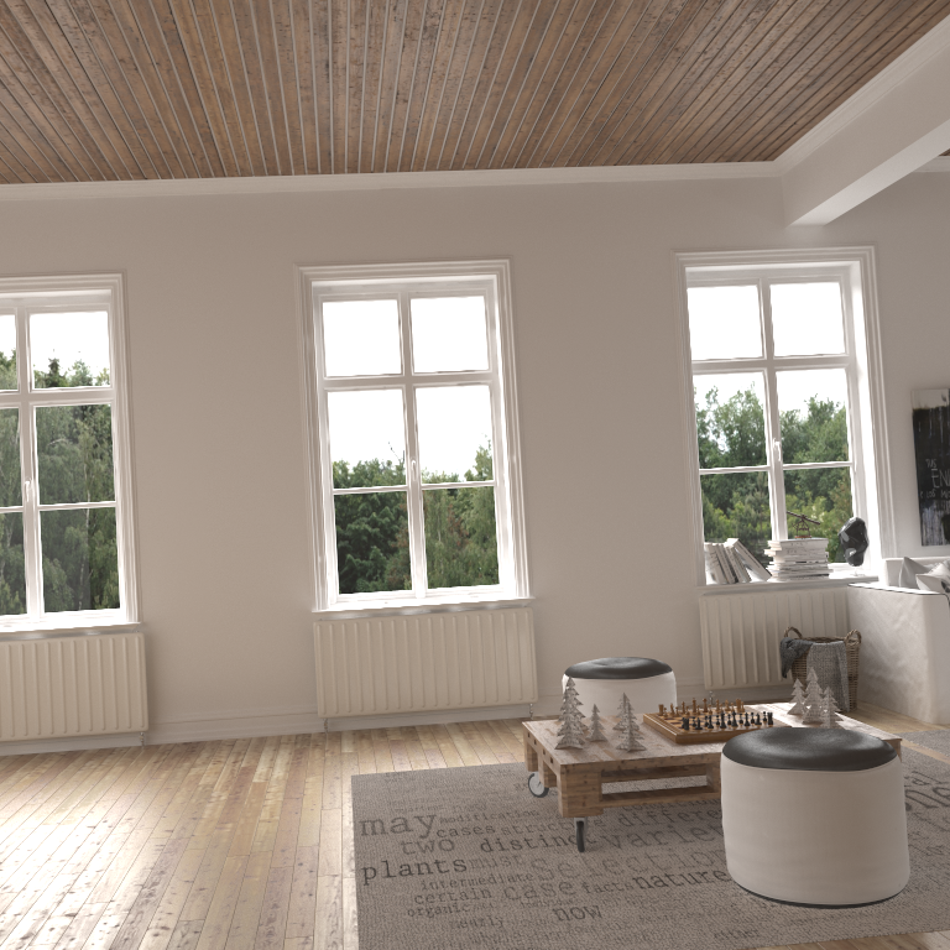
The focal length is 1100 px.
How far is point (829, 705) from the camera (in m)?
3.90
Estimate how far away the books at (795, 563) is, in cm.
639.4
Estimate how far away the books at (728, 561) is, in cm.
635.8
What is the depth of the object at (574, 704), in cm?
419.3
